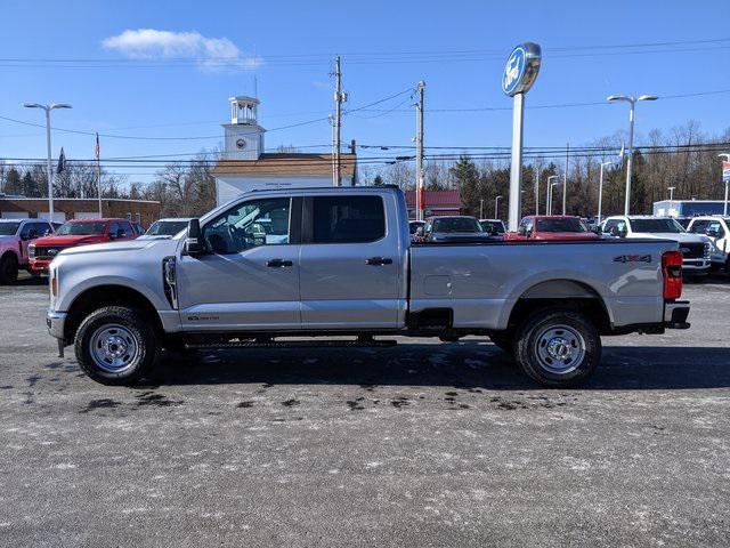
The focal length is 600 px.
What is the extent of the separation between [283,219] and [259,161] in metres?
54.4

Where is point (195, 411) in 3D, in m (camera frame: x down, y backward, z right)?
(1.29, -5.67, -1.59)

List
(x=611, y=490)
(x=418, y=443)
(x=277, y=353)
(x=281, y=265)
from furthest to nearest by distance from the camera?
(x=277, y=353) > (x=281, y=265) > (x=418, y=443) > (x=611, y=490)

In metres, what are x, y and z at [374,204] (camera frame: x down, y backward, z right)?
(-0.74, -6.43, 0.10)

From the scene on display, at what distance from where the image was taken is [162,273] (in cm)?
627

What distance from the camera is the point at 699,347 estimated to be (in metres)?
8.68

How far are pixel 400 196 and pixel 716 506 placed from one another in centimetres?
399

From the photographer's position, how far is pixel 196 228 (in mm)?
6176

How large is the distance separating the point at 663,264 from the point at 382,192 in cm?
302

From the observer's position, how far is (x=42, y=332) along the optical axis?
10.0 meters

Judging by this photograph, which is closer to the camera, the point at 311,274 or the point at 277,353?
the point at 311,274

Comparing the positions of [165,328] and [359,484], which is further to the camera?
[165,328]

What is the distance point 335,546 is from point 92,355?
13.8 feet

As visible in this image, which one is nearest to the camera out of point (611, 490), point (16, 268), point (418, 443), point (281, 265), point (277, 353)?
point (611, 490)

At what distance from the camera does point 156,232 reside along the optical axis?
1955cm

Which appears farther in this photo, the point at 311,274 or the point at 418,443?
the point at 311,274

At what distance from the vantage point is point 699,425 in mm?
5262

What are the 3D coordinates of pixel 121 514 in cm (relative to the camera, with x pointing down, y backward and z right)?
(146, -366, -148)

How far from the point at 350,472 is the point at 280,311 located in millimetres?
2385

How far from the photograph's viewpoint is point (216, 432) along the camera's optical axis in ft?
16.7

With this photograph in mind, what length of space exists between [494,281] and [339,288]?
63.4 inches

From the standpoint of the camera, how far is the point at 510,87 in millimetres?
24109

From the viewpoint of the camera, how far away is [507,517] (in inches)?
142
